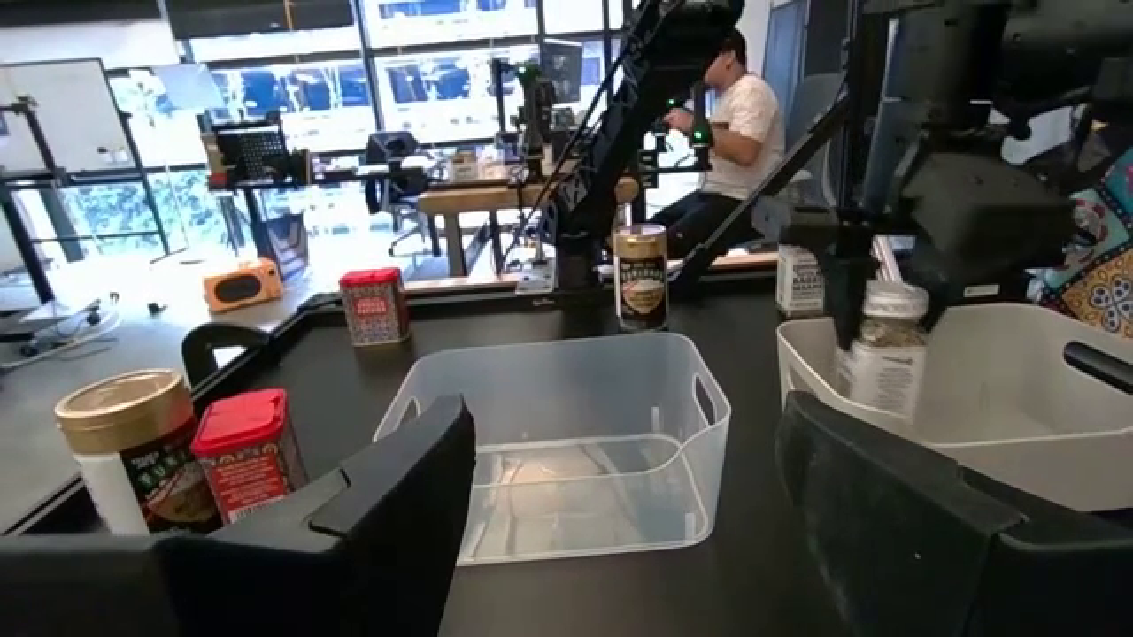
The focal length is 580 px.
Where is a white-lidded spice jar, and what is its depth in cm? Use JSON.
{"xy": [882, 361], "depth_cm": 32.3}
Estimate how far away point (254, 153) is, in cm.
270.4
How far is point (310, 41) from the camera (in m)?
3.29
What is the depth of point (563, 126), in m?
0.70
